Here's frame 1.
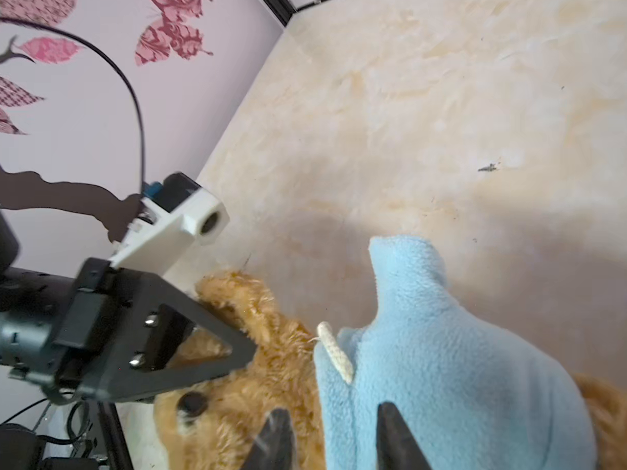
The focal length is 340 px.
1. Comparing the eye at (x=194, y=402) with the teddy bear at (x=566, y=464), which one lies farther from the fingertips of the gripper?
The eye.
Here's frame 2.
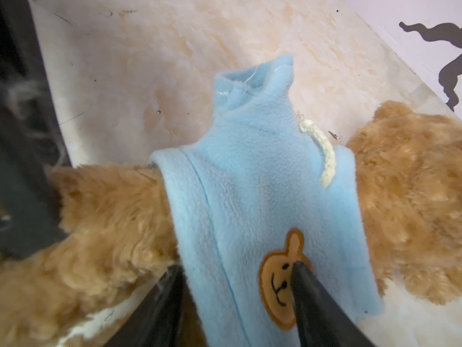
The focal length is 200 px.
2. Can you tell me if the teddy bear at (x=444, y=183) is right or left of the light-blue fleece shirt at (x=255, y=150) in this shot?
Right.
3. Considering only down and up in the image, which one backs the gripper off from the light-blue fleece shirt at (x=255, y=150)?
Down.
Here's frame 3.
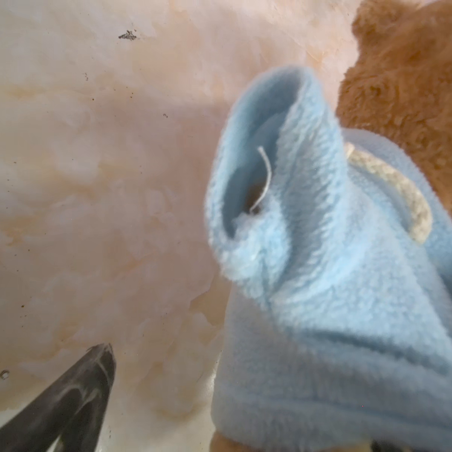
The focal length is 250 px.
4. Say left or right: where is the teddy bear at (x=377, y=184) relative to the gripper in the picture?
Right.
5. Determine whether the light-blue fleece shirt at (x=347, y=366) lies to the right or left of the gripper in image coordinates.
Right.
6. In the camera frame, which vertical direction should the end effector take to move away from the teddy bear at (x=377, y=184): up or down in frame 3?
Down.
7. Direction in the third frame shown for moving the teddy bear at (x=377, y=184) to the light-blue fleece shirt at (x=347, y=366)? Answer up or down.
Down.
